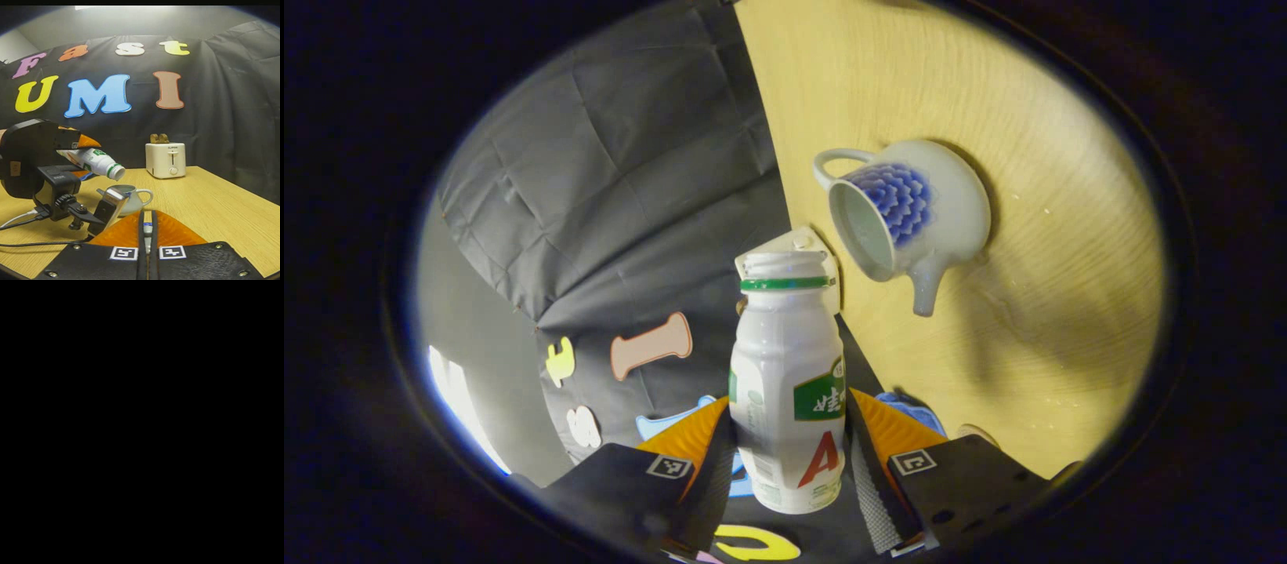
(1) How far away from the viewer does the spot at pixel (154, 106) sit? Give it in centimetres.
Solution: ~74.9 cm
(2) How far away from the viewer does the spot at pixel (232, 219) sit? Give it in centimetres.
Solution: ~19.8 cm
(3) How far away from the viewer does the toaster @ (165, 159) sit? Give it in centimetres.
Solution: ~53.5 cm
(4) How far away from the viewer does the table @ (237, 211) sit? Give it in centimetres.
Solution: ~22.5 cm
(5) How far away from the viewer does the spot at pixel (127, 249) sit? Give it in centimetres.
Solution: ~5.7 cm
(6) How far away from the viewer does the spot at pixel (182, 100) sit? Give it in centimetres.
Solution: ~75.9 cm
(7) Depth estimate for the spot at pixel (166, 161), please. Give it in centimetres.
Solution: ~53.5 cm
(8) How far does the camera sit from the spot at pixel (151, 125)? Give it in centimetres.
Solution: ~74.8 cm
